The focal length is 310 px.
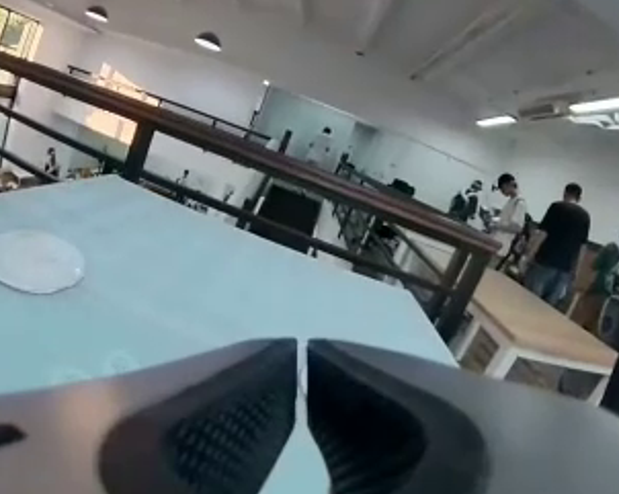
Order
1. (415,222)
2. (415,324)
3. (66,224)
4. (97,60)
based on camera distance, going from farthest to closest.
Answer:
1. (97,60)
2. (415,222)
3. (415,324)
4. (66,224)

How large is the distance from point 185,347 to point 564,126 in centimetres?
640.7

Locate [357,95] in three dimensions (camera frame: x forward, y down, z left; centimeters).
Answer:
(487.4, -259.7, -85.7)

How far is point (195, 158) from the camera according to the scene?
20.495 feet

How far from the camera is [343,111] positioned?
4943 mm

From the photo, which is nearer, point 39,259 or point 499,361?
point 39,259

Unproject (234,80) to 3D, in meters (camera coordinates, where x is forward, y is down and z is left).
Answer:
(4.905, -2.943, 1.355)

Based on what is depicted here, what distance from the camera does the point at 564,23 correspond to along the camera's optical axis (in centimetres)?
217.3

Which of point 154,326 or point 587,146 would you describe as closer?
point 154,326

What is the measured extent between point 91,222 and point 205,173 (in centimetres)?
623.1

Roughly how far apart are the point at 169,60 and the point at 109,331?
20.189 feet

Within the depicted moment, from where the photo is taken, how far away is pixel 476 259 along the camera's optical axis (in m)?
1.039

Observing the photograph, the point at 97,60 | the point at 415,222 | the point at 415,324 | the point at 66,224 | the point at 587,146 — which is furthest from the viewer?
the point at 97,60

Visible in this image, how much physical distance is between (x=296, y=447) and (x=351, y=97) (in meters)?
5.390

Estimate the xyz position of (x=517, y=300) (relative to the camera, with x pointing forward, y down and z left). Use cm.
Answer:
(145.9, 31.0, -106.8)

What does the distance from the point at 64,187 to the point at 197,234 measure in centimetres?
35.0

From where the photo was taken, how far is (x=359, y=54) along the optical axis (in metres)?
4.668

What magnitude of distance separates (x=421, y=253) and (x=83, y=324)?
1.543 meters

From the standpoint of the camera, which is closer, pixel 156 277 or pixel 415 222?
pixel 156 277

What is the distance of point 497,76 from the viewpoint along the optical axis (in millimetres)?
4052

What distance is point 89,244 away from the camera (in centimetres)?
47.9

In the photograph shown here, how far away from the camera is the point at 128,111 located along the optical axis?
869 mm

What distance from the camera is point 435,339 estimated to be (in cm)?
70.1
